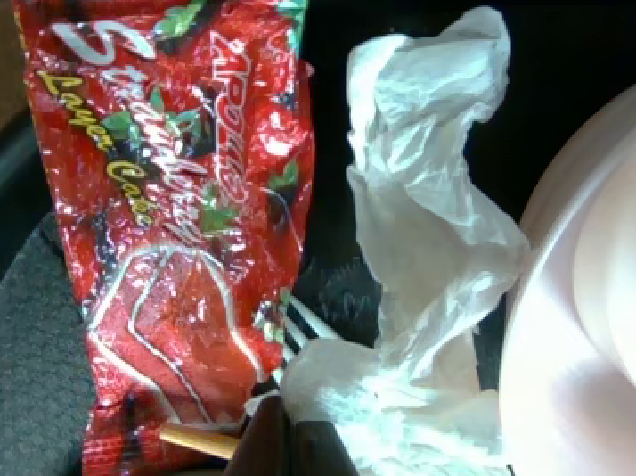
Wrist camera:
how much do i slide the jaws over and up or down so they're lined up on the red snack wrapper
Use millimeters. left 22 mm, up 51 mm
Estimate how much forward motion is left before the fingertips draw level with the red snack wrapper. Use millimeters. 31 mm
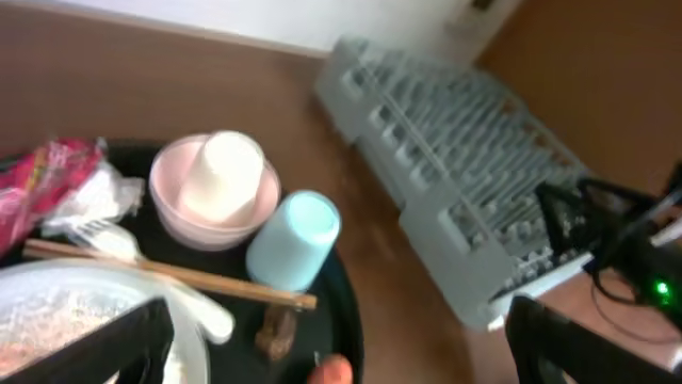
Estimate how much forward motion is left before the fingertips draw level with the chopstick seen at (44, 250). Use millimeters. 149 mm
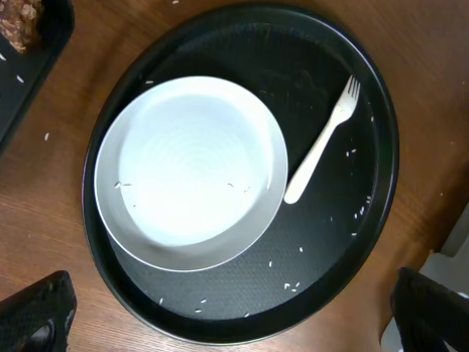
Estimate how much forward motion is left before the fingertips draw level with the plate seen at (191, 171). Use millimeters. 218 mm
